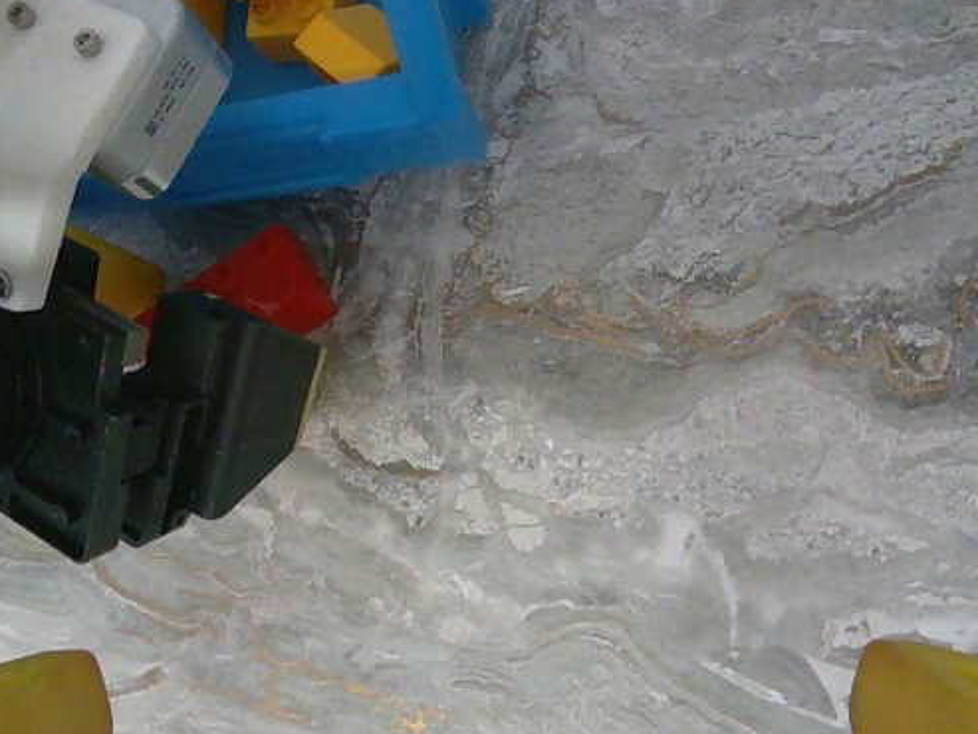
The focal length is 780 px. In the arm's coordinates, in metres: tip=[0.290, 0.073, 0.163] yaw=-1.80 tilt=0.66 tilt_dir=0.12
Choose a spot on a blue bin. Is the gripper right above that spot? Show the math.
Blue bin: pixel (286, 133)
Going straight down, the gripper lands at: (605, 587)
Gap right in the image ≈ -0.077 m
Gap up in the image ≈ 0.128 m
Image right, in the arm's axes = (cos(yaw), sin(yaw)) = (cos(-1.80), sin(-1.80)) = (-0.227, -0.974)
Image up, in the arm's axes = (-sin(yaw), cos(yaw)) = (0.974, -0.227)
Move = gap right × image right + gap up × image up = -0.077 × (-0.227, -0.974) + 0.128 × (0.974, -0.227) = (0.142, 0.046) m
Target = tip + move = (0.290, 0.073) + (0.142, 0.046) = (0.432, 0.119) m
Length of the move = √(0.142² + 0.046²) = 0.149 m
Lined up (within 0.02 m)? 0.149 ≥ 0.02, so no
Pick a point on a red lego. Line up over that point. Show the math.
Red lego: pixel (268, 276)
Going straight down, the gripper lands at: (605, 587)
Gap right in the image ≈ -0.104 m
Gap up in the image ≈ 0.101 m
Image right, in the arm's axes = (cos(yaw), sin(yaw)) = (cos(-1.80), sin(-1.80)) = (-0.227, -0.974)
Image up, in the arm's axes = (-sin(yaw), cos(yaw)) = (0.974, -0.227)
Move = gap right × image right + gap up × image up = -0.104 × (-0.227, -0.974) + 0.101 × (0.974, -0.227) = (0.122, 0.078) m
Target = tip + move = (0.290, 0.073) + (0.122, 0.078) = (0.412, 0.151) m
Length of the move = √(0.122² + 0.078²) = 0.145 m
Lined up before moving (within 0.02 m)? 0.145 ≥ 0.02, so no
